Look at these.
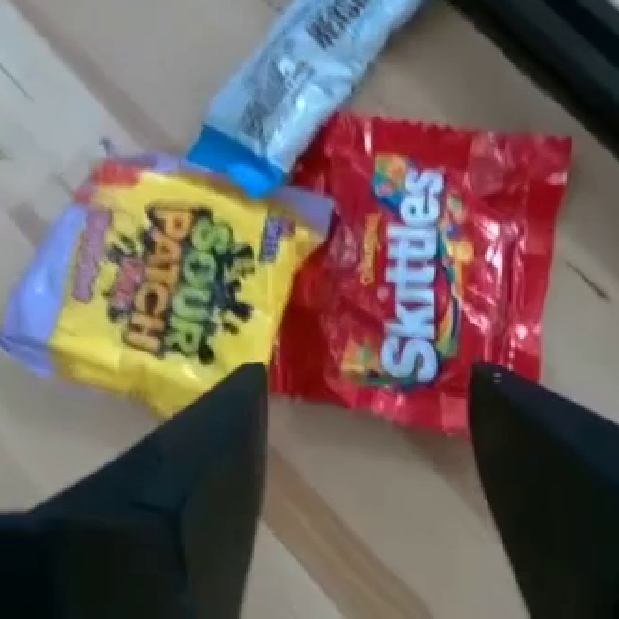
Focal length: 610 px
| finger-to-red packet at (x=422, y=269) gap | 0.055 m. |
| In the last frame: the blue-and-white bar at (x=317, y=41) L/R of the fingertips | Left. |
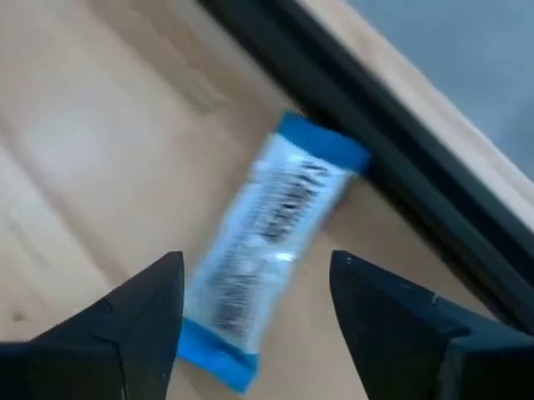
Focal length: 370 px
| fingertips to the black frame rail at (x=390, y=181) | 0.055 m. |
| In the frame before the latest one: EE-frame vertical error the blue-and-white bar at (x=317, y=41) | 0.059 m up. |
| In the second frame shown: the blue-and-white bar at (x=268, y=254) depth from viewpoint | 0.118 m. |
